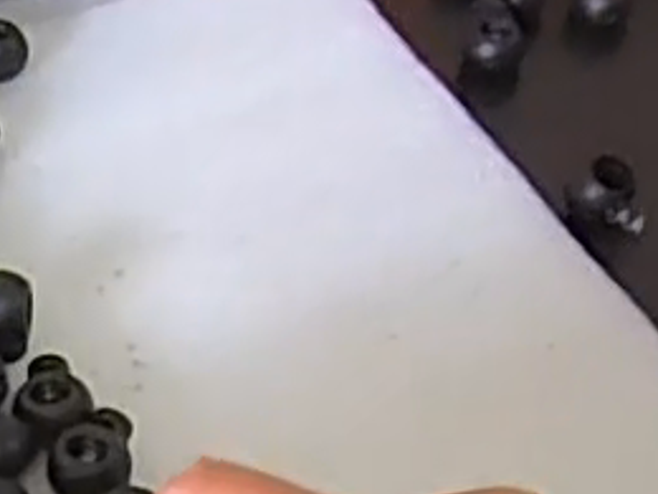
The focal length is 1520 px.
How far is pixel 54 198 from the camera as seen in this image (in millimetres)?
393

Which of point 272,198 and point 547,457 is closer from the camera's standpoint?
point 547,457

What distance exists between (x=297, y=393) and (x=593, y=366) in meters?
0.068

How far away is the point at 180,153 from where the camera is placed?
1.340ft

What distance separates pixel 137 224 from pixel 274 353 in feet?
0.179

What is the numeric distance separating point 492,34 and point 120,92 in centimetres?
10.9

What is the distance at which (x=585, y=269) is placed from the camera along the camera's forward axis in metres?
0.379

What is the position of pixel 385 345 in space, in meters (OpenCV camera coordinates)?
(0.013, 0.023, 0.363)

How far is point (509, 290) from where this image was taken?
375 mm

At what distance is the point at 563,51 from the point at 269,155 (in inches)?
4.50

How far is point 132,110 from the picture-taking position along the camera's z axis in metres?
0.419

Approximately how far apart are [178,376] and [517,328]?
81 mm

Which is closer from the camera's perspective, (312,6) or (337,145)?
(337,145)

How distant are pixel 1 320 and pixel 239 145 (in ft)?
0.316

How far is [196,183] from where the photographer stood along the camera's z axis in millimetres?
401

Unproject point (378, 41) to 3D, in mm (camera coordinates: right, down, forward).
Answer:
(14, -59, 443)

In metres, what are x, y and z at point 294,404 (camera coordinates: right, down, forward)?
(-0.008, 0.036, 0.350)

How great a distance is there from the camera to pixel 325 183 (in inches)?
15.83

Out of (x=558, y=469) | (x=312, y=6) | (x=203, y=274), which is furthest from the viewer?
(x=312, y=6)

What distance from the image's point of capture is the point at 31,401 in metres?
0.331

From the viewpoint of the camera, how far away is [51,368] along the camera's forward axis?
342mm

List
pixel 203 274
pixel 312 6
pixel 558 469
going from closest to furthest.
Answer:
pixel 558 469, pixel 203 274, pixel 312 6

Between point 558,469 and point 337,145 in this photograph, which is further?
point 337,145
